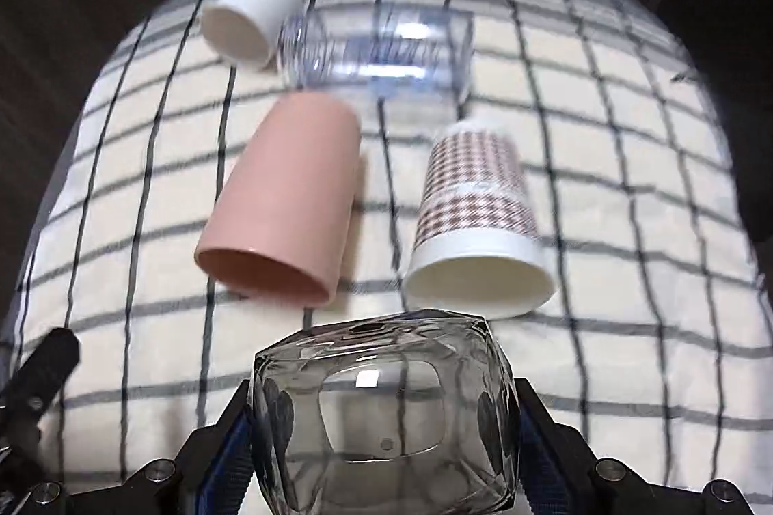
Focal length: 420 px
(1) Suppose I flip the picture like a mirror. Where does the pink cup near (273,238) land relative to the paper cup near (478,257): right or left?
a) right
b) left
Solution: a)
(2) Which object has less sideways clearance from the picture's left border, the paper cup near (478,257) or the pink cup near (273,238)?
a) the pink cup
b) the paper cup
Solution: a)
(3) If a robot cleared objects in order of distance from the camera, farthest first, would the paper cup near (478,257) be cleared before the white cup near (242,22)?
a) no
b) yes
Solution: a)
